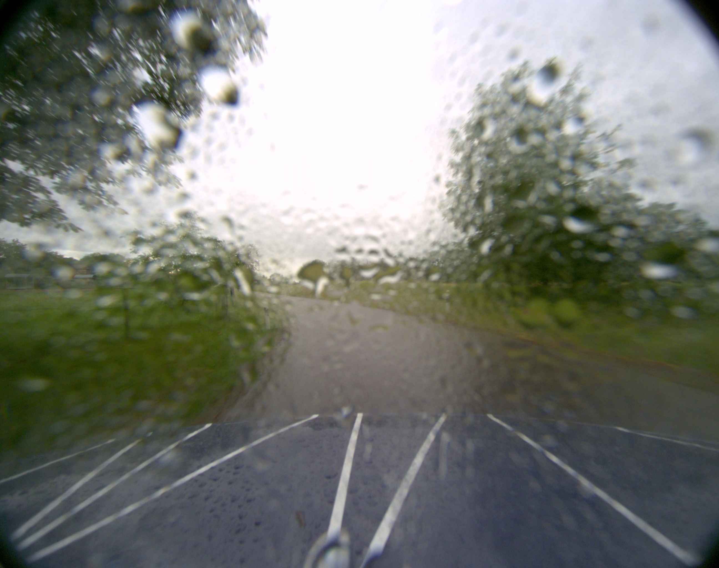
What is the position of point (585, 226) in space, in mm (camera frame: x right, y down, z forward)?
(8192, -2190, 9218)

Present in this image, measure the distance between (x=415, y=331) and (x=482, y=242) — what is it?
5.88 metres

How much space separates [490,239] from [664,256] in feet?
17.0

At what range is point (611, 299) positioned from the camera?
31.1ft

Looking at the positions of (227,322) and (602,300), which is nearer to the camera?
(227,322)

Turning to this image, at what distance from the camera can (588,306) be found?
9776 mm

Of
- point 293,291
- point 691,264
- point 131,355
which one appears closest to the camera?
point 131,355

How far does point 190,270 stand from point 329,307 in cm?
783

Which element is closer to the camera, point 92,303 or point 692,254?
point 692,254

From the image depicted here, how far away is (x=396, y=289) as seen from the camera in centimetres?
1873

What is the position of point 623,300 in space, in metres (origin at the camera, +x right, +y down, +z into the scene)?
(10.23, 0.54, 9.82)

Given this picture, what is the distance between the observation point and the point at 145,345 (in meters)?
6.13

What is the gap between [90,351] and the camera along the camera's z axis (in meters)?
5.47

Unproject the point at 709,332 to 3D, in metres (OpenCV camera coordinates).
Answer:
(10.08, 1.31, 7.30)

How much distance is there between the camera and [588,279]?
1049 cm

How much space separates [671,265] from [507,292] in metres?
5.51

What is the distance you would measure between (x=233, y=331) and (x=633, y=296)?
15.6 m

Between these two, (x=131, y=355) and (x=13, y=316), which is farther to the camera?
(x=13, y=316)

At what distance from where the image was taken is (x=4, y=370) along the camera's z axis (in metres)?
4.49

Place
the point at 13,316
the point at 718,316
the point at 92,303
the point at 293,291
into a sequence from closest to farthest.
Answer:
the point at 718,316 < the point at 13,316 < the point at 92,303 < the point at 293,291

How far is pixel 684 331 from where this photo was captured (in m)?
7.53

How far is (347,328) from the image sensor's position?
9.24m

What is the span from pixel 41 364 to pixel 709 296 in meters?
19.3
